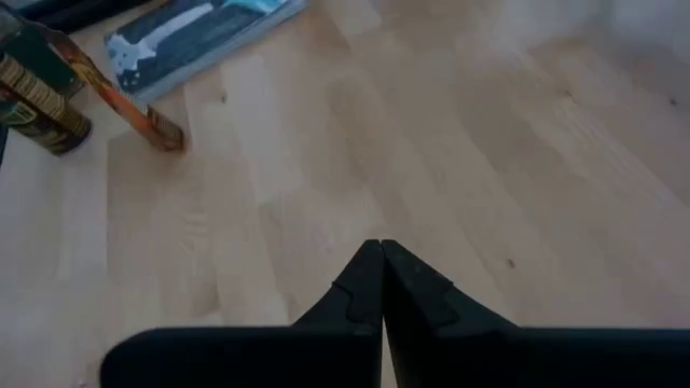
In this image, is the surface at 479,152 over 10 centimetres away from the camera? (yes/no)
Yes.
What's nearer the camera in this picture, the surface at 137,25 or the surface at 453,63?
The surface at 453,63.
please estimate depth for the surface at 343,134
29.3 centimetres.
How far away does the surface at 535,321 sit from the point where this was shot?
20.2 centimetres.
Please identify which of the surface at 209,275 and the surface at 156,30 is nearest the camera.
The surface at 209,275.
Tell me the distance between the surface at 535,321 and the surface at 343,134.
19.2 centimetres.
